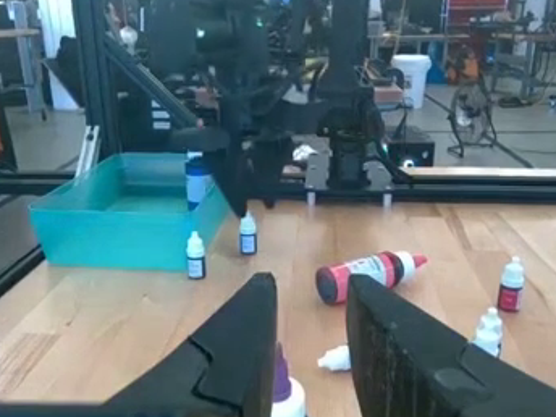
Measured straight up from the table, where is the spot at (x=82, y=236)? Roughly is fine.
Approximately 37 millimeters

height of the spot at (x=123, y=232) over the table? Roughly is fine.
Approximately 44 millimeters

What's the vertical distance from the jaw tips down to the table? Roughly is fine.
Approximately 195 millimeters

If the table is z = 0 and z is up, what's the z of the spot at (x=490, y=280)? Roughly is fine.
Approximately 0 millimeters

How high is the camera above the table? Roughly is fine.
Approximately 251 millimeters

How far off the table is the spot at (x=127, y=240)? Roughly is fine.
Approximately 35 millimeters

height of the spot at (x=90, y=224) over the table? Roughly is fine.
Approximately 52 millimeters

